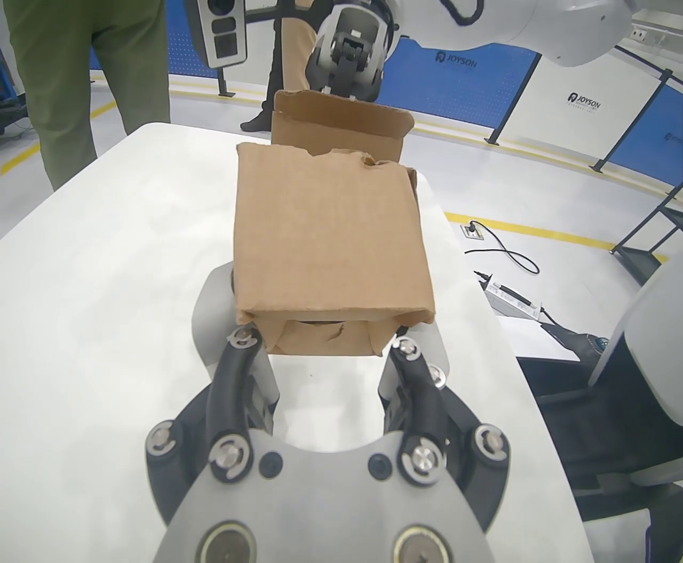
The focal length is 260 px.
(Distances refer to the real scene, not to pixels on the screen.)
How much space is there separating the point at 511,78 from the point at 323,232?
11.482 ft

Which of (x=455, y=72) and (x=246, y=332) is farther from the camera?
(x=455, y=72)

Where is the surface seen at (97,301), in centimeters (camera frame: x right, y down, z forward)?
(-22.0, 1.5, 23.6)

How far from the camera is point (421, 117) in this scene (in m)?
2.667

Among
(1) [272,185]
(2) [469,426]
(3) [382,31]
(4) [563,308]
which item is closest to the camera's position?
(2) [469,426]

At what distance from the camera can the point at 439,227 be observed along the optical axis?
0.432 meters

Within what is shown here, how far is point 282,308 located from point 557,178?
134.65 inches

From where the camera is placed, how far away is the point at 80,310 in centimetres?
22.6

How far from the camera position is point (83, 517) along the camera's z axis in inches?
5.43

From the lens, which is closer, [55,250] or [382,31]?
[382,31]

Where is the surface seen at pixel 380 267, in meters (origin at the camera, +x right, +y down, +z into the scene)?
(0.020, -0.007, 0.094)

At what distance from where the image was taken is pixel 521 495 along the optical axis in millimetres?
190

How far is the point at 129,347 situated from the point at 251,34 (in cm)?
307.6

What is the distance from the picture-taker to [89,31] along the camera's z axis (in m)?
0.560

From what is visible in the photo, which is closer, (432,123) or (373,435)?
(373,435)

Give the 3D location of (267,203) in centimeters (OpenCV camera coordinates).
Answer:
(-2.3, -3.2, 10.0)

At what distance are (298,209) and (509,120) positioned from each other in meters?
3.690

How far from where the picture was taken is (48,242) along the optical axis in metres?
0.267

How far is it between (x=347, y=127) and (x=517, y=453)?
0.292m

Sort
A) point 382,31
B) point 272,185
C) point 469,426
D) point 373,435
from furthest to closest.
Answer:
point 373,435 → point 382,31 → point 272,185 → point 469,426

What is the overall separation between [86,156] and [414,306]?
1120 millimetres

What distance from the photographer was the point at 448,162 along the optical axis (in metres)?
2.250

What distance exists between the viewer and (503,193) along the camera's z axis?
6.589 feet
